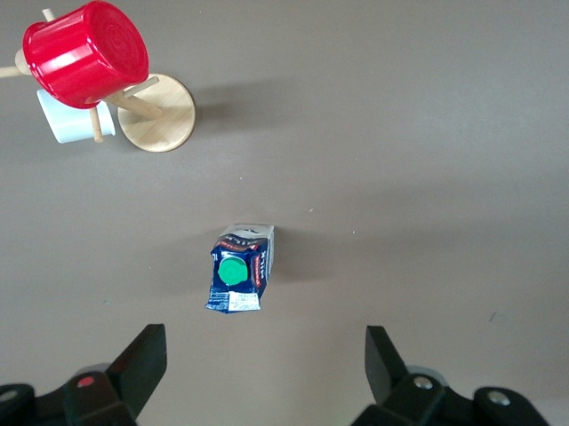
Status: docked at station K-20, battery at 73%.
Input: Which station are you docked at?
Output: Station K-20.
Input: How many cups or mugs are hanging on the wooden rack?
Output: There are two on the rack.
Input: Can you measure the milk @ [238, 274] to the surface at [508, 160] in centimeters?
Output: 49.5
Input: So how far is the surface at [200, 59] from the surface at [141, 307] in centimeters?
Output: 44.4
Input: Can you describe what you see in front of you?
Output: A small blue and white carton with a green cap is on a plain grey surface between two black gripper fingers, with a red mug and a pale blue cup hanging on a wooden rack at the upper left.
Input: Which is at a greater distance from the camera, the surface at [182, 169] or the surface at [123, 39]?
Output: surface at [182, 169]
